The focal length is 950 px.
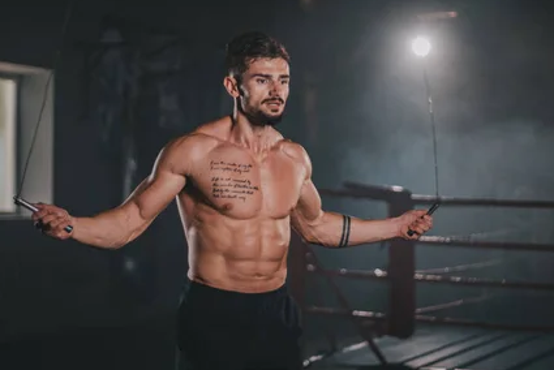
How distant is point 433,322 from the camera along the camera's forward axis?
22.6 ft

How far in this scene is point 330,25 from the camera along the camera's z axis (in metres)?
12.0

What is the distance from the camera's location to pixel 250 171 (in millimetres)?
3190

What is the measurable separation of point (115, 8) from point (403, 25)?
176 inches

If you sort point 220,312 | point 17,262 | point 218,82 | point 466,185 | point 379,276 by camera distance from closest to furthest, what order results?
point 220,312 < point 379,276 < point 17,262 < point 218,82 < point 466,185

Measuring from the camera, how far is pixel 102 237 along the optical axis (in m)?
2.95

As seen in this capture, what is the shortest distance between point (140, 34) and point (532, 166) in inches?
289

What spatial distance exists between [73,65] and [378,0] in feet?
14.5

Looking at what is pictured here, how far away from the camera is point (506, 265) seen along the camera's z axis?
41.5 ft

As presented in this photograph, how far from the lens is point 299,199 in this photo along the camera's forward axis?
3.45m

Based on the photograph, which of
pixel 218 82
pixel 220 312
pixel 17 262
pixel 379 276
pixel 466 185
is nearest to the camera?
pixel 220 312

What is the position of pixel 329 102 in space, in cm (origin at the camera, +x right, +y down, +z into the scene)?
(67, -107, 1229)

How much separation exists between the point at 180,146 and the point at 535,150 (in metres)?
12.6

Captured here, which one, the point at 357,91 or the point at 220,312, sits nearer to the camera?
the point at 220,312

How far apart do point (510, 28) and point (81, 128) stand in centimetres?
805

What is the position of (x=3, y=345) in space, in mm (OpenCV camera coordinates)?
(-2294, 1349, 7968)

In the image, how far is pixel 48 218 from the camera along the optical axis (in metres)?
2.76

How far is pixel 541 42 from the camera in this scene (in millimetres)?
15062

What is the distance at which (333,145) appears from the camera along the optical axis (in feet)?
40.3

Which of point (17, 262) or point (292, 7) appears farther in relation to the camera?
point (292, 7)

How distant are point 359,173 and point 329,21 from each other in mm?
2208

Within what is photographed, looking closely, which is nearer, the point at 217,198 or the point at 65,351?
the point at 217,198

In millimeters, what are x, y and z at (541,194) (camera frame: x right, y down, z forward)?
(4047, 149, 14614)
